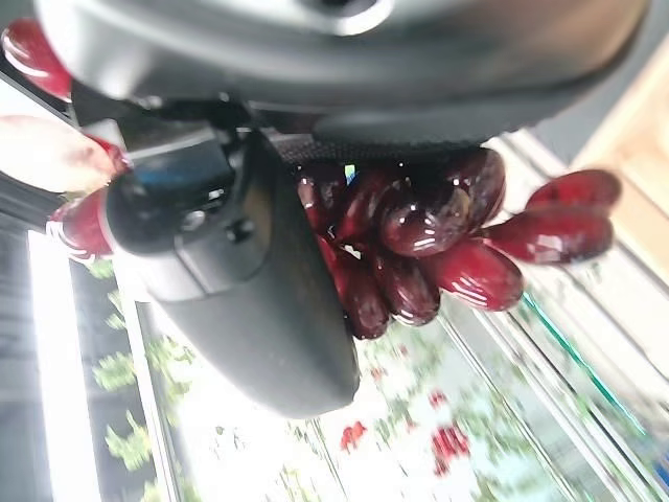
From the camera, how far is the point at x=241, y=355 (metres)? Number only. 0.068
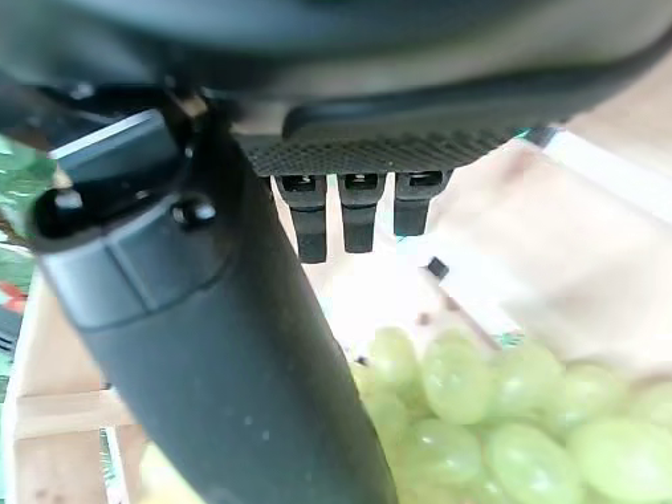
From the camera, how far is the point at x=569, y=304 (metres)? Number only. 0.159
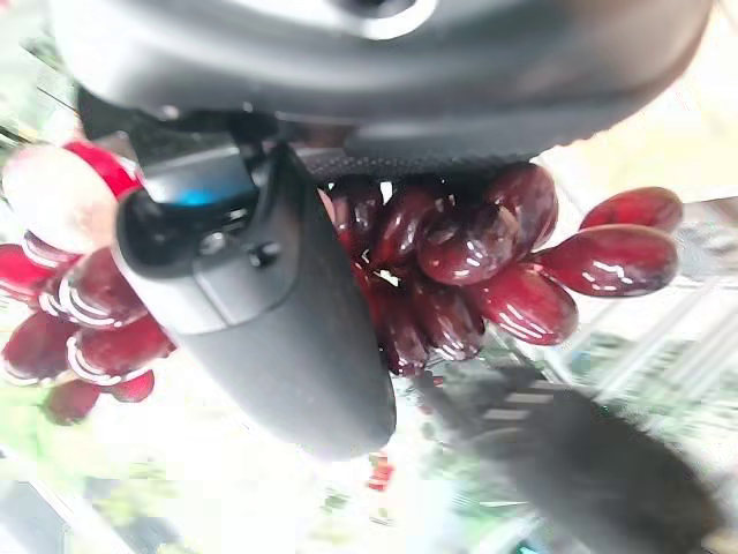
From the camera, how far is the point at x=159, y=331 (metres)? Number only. 0.122
